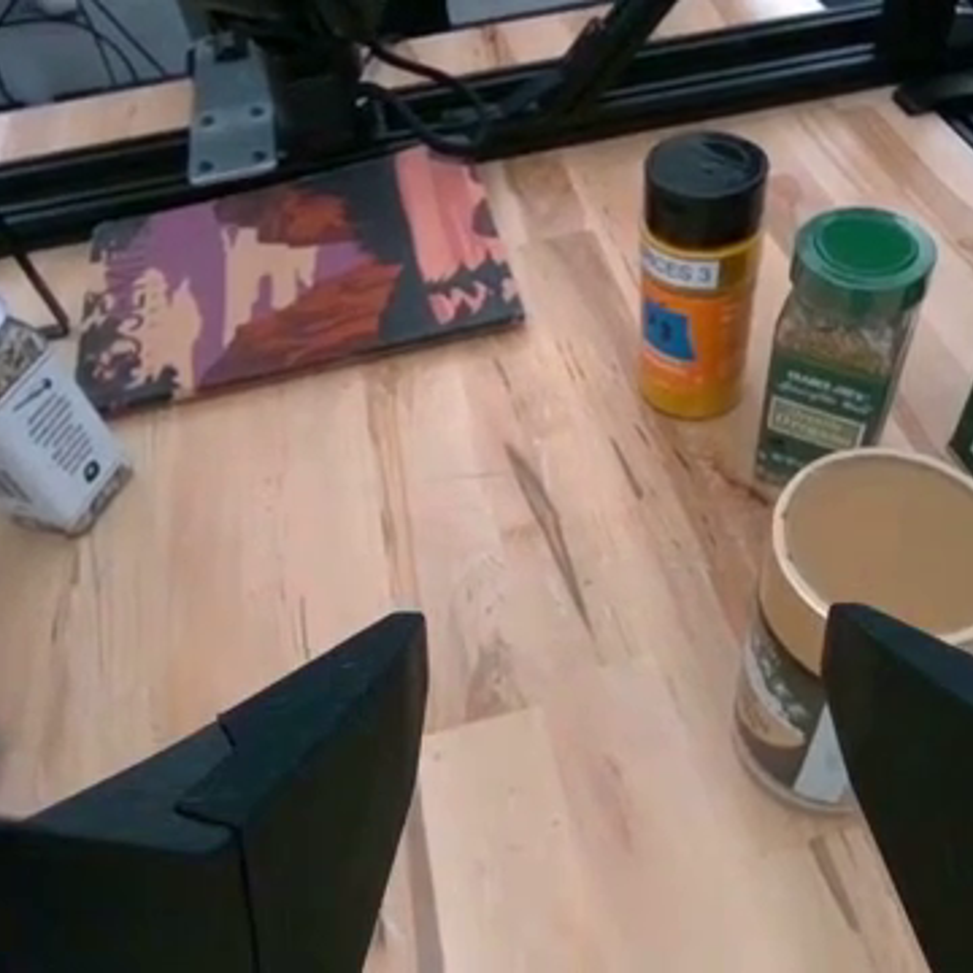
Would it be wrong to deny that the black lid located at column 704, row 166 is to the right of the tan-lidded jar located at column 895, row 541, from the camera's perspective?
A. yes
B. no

B.

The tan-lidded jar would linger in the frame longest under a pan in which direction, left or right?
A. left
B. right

B.

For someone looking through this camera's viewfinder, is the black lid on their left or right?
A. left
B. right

B.

